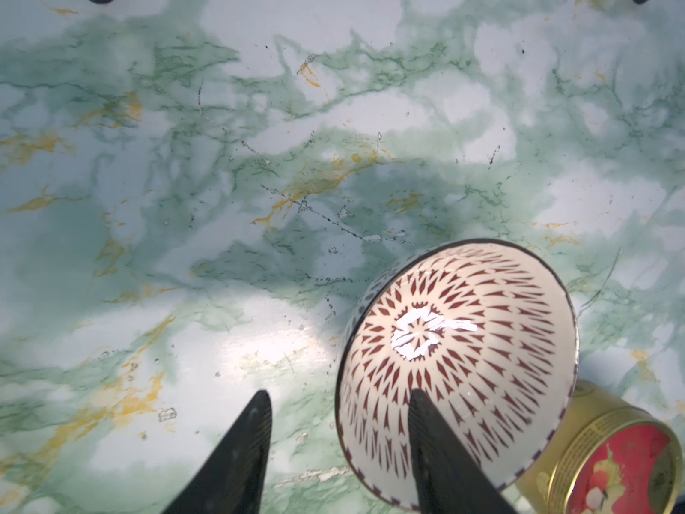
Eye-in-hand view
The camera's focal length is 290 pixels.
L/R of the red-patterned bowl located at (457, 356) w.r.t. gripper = Right.
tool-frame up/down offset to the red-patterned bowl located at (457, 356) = Down by 4.3 centimetres.
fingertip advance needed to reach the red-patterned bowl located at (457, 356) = 5.9 centimetres.
